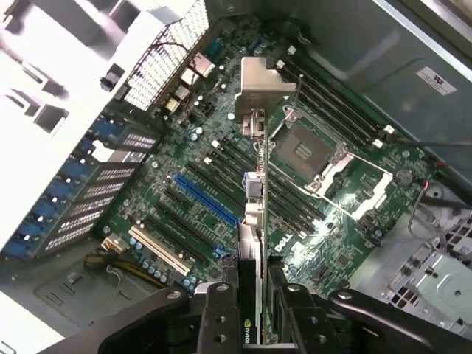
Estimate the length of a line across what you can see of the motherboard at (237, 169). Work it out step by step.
Actual size ≈ 30.1 cm
Opposite edges: (156, 110), (362, 262)
Apparent size = √((362 − 156)² + (262 − 110)²) = 256 px
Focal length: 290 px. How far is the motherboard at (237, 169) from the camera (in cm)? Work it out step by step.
Depth = focal length × actual size / apparent size = 290 × 30.1 / 256 = 34.1 cm
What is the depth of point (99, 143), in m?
0.24
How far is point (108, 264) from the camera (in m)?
0.29
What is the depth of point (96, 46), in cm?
35.5
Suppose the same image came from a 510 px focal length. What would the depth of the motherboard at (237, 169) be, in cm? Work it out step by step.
Depth = focal length × actual size / apparent size = 510 × 30.1 / 256 = 60.0 cm
